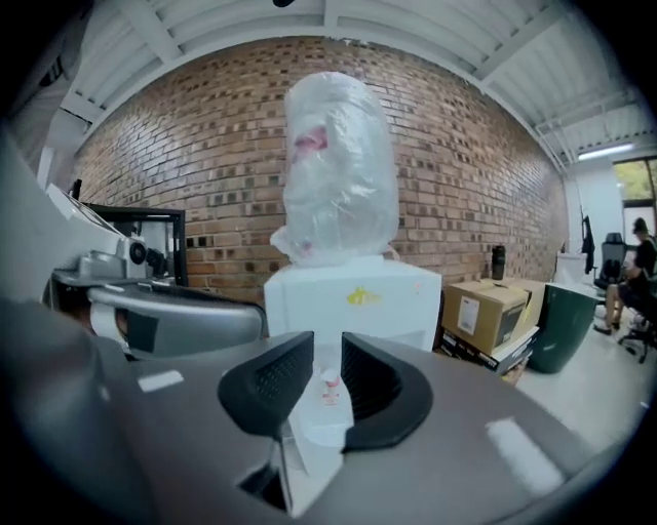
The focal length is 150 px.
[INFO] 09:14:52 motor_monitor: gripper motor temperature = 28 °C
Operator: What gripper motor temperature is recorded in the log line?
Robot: The recorded gripper motor temperature is 28 °C.
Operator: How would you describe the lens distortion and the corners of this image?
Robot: Fisheye distortion with dark corners
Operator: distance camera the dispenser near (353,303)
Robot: 21.6 cm
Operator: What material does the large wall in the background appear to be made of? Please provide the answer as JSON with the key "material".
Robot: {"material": "brick"}
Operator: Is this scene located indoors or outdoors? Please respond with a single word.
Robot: Indoors
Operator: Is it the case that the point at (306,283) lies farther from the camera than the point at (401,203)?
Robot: nope
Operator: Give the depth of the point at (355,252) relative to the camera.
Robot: 27.6 cm
